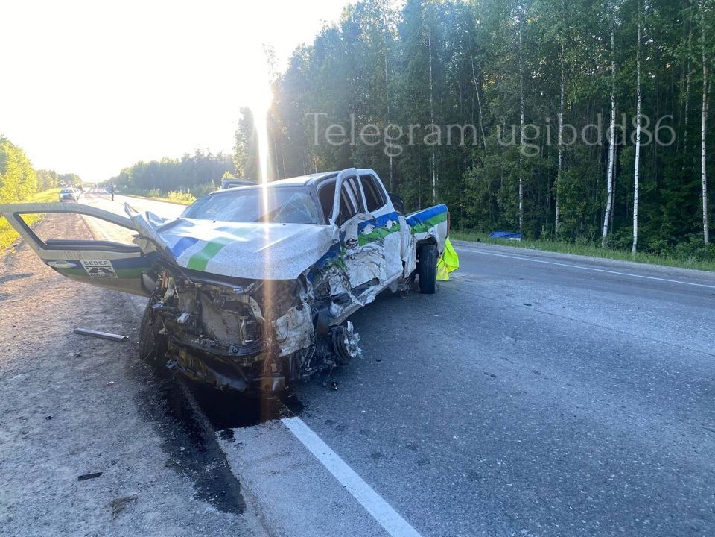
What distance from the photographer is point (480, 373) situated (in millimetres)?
4395

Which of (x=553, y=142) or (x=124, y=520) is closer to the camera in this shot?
(x=124, y=520)

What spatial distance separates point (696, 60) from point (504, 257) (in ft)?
30.1

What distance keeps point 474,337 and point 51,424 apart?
429cm

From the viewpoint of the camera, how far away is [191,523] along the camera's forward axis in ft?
7.98

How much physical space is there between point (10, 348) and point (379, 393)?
426 cm

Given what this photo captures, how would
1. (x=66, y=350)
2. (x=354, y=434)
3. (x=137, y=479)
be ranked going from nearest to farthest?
(x=137, y=479), (x=354, y=434), (x=66, y=350)

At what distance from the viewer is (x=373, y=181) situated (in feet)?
21.8

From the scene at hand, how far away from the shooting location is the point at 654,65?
1531 centimetres

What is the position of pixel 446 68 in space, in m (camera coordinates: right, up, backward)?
(4.64, 10.38, -23.41)

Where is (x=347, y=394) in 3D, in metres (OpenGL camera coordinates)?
(-0.09, -1.13, -4.03)

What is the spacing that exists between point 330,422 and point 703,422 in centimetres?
285

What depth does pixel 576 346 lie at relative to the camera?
5.10m

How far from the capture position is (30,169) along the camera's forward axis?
214ft

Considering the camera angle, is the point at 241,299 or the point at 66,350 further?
the point at 66,350

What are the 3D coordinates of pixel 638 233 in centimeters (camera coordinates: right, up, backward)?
(1125, 139, -1797)

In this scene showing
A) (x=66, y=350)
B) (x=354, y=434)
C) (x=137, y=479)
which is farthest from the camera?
(x=66, y=350)

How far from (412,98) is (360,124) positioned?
5671 millimetres

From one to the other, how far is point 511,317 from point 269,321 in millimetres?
3867

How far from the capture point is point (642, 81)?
1512 cm

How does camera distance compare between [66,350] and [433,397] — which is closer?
[433,397]

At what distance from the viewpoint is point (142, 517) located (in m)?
2.48

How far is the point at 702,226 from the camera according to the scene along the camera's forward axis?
17.0 m
